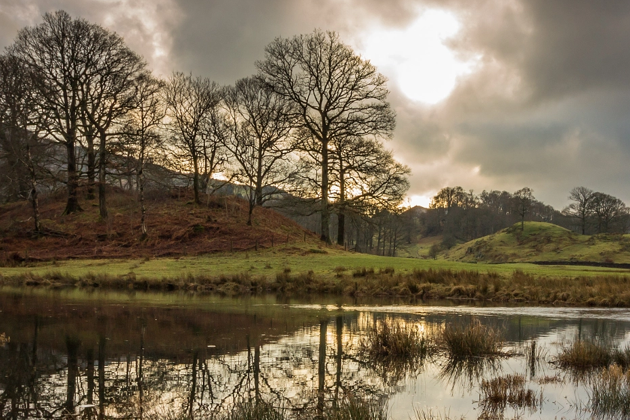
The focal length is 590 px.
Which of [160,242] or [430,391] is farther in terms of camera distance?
[160,242]

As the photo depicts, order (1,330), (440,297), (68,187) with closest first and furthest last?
(1,330), (440,297), (68,187)

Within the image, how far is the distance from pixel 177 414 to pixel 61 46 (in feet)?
146

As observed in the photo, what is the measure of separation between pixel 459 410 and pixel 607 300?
23903 mm

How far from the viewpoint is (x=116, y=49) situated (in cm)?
4906

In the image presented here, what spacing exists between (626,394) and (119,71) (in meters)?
45.5

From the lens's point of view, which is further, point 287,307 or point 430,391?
point 287,307

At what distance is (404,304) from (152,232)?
2440cm

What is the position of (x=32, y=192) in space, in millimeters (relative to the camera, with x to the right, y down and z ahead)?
(-18433, -645, 47053)

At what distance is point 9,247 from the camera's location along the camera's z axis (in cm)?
4554

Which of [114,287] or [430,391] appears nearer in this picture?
[430,391]

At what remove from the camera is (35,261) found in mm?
42732

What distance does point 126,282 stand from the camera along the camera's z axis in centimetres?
3603

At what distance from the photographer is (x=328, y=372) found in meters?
11.2

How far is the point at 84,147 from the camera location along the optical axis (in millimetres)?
50159

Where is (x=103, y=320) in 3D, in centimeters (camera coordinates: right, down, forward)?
(-623, 355, 1996)

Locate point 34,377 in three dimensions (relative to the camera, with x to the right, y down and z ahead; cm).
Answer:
(-458, 293, 1112)

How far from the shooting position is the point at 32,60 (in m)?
48.1

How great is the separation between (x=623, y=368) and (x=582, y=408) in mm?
3084

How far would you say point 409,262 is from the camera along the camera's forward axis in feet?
140

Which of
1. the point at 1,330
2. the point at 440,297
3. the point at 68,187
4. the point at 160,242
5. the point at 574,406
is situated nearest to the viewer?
the point at 574,406

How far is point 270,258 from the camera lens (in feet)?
132

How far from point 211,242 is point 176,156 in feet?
32.3
